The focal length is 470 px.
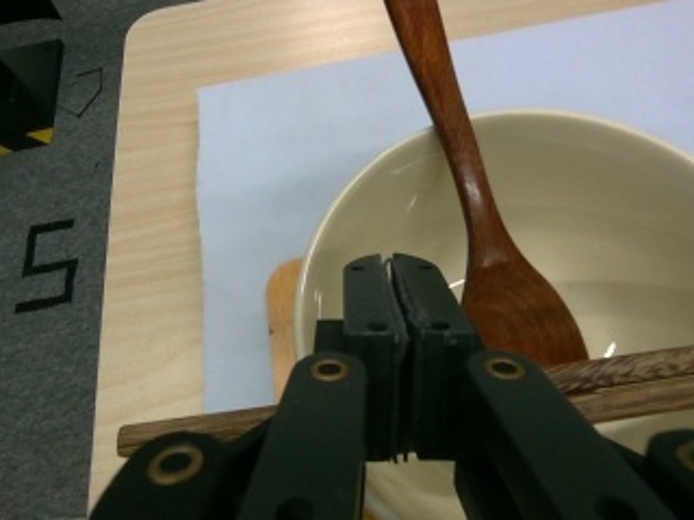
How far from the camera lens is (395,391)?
0.259ft

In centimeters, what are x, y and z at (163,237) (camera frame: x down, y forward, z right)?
(-1.1, 23.2, -9.0)

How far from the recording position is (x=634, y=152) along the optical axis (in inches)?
5.15

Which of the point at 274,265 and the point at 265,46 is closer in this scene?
the point at 274,265

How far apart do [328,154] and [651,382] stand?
6.69 inches

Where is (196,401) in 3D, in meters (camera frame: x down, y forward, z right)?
(0.059, 0.196, -0.063)

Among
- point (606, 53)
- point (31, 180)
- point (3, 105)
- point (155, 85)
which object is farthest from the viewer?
point (3, 105)

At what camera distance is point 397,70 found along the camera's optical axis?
0.241 meters

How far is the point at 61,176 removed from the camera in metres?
1.063

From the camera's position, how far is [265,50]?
0.281 meters

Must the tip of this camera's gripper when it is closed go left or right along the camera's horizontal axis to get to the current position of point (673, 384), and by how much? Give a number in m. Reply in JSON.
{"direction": "right", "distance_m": 0.046}

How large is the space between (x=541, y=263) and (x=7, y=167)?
1281 millimetres

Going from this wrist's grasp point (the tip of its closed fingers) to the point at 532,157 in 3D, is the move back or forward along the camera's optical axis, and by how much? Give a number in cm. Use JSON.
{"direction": "forward", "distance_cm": 3.0}

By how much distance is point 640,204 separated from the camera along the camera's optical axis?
0.139 meters

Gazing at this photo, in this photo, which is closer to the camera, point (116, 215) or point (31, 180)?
point (116, 215)

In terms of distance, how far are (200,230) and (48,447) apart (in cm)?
82.7

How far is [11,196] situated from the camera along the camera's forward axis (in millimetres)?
1052

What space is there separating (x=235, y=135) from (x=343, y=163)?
5.7cm

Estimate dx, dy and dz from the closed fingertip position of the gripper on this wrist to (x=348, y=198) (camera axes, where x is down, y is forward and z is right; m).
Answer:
(-0.025, 0.015, -0.009)

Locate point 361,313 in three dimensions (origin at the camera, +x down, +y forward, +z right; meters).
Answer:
(0.009, 0.084, 0.003)

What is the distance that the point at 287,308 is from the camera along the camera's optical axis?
7.33 inches

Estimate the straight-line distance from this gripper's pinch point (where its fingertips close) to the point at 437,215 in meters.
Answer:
0.051

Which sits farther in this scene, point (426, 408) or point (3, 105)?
point (3, 105)

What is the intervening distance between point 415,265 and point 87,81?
1356 mm

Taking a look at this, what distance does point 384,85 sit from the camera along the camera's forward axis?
237 millimetres

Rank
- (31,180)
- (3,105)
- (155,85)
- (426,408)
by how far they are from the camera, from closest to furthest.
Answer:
(426,408) → (155,85) → (31,180) → (3,105)

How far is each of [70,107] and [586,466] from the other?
1.371 m
